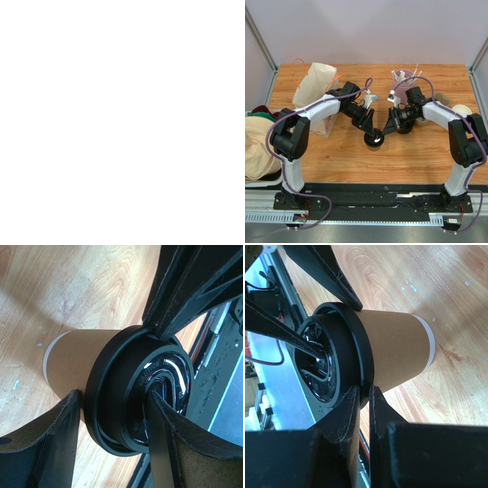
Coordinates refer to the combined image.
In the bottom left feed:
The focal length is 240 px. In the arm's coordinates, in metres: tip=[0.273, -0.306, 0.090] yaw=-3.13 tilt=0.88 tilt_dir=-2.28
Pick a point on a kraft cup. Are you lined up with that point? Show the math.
Kraft cup: pixel (69, 360)
Where the gripper would land if it went straight down: (113, 398)
Offset right in the picture ≈ -0.012 m
Offset up in the picture ≈ 0.020 m
Picture right, in the arm's axes = (cos(yaw), sin(yaw)) = (cos(-3.13), sin(-3.13)) = (-1.000, -0.012)
Picture up, in the arm's axes = (-sin(yaw), cos(yaw)) = (0.012, -1.000)
Move = offset right * picture right + offset up * picture up = -0.012 * (-1.000, -0.012) + 0.020 * (0.012, -1.000) = (0.012, -0.020) m
Target = tip + move = (0.273, -0.306) + (0.012, -0.020) = (0.285, -0.326) m
Distance to move = sqrt(0.012^2 + (-0.020)^2) = 0.023 m
Lined up (within 0.02 m)? 0.023 >= 0.02, so no
